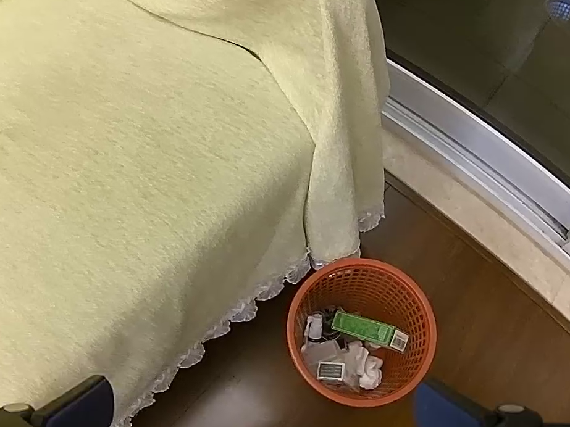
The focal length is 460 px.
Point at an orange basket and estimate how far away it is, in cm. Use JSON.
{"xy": [371, 288], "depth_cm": 65.2}
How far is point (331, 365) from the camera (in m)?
0.645
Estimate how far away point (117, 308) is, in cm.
40.6
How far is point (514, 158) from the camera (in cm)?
82.6
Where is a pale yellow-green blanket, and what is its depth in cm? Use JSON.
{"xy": [76, 115], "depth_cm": 47.4}
